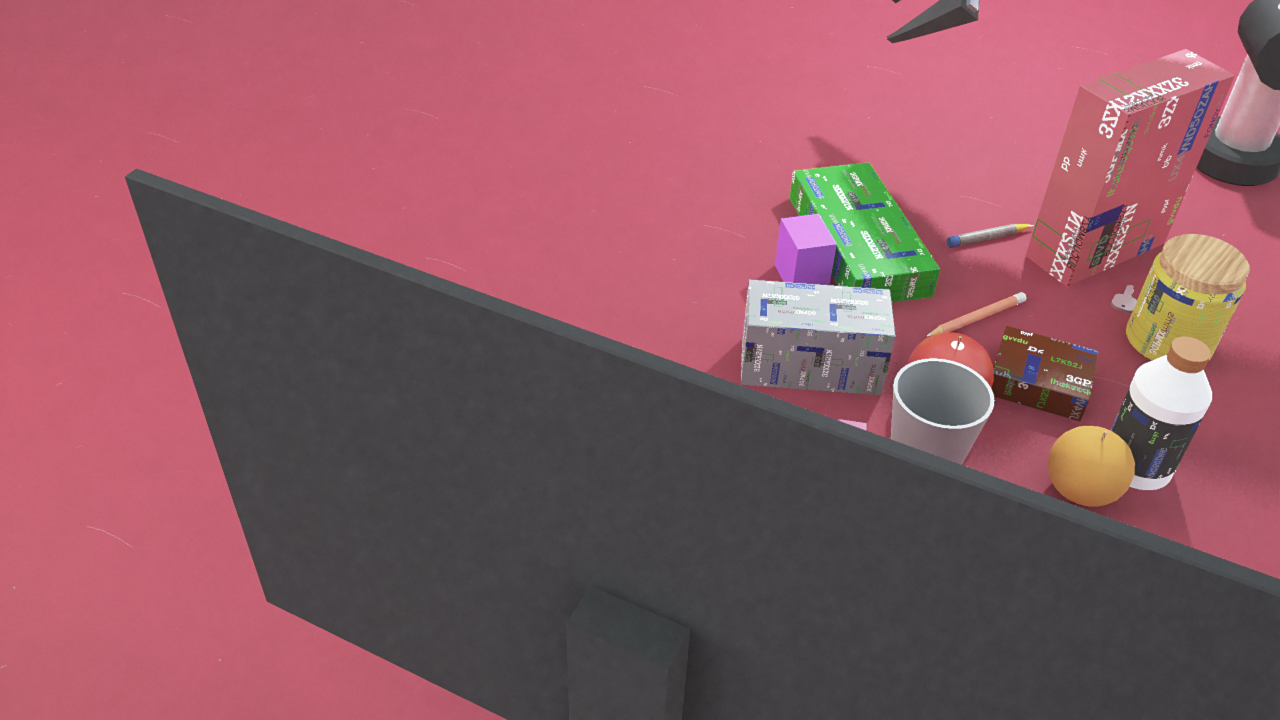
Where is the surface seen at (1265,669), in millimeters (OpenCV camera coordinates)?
(221, 110, 409)

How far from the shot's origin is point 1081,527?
408 millimetres

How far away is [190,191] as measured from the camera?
53.8 cm

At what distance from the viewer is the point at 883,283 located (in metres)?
1.157

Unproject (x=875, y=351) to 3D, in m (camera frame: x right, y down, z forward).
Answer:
(0.213, -0.008, 1.043)

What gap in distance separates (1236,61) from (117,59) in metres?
1.491

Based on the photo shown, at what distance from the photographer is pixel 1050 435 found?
3.439 ft

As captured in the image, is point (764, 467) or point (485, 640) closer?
point (764, 467)

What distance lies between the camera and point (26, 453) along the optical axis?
3.287 ft

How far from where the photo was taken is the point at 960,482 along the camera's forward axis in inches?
16.57

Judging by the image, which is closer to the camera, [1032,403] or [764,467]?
[764,467]

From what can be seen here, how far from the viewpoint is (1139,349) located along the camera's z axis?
3.686 ft

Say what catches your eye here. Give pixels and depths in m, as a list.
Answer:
- pen (979, 314): 1.156 m
- box (1126, 164): 1.117 m

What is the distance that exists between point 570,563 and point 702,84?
3.372 feet

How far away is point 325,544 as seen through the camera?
688 mm

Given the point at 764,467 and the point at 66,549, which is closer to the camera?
the point at 764,467

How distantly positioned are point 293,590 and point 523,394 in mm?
326

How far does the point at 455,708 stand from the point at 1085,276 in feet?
2.581
